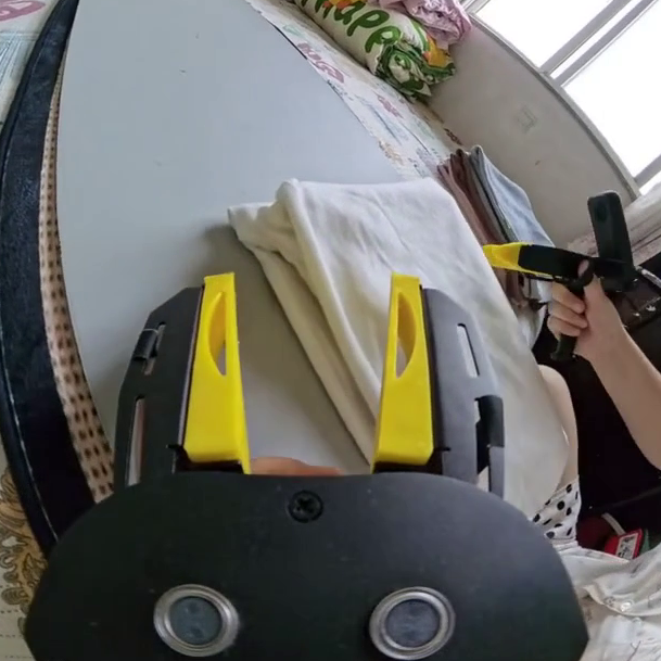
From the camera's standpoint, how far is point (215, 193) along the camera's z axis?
0.250m

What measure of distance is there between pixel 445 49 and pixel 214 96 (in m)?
1.827

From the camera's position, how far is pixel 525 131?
129.3 centimetres

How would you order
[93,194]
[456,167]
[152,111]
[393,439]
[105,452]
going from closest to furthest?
[393,439] → [105,452] → [93,194] → [152,111] → [456,167]

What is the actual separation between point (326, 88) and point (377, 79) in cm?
95.0

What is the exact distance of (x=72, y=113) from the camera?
0.173m

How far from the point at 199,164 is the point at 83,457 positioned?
0.266 m

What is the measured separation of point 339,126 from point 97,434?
1.813ft

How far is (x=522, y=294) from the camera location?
72.3cm

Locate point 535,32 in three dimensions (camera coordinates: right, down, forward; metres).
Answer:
(1.468, -1.882, 1.109)

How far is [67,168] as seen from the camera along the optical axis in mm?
165

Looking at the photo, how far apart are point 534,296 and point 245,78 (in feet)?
2.712

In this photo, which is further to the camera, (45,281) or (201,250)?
(201,250)

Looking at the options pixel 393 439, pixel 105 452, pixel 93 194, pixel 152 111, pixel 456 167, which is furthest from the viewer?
pixel 456 167

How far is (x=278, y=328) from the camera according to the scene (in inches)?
9.40

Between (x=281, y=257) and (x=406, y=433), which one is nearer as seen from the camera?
(x=406, y=433)

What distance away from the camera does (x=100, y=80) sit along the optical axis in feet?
0.657

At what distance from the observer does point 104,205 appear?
18.1 centimetres

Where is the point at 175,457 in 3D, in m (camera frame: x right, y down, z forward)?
(-0.035, 0.031, 0.064)

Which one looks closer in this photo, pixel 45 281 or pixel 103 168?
pixel 45 281

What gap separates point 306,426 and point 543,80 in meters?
2.069

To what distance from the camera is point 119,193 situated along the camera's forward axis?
0.191 meters

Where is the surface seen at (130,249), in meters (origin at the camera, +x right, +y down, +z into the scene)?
(-0.145, -0.053, 0.187)
